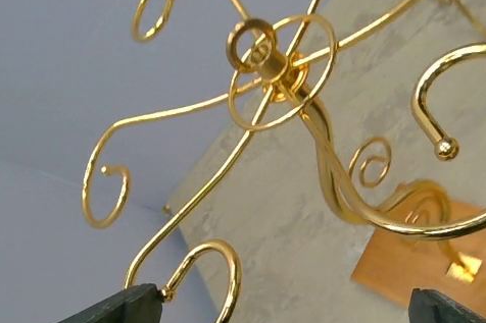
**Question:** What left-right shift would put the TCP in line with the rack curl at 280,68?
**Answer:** Left by 0.1 inches

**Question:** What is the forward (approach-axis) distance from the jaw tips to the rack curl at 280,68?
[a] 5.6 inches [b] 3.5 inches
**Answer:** b

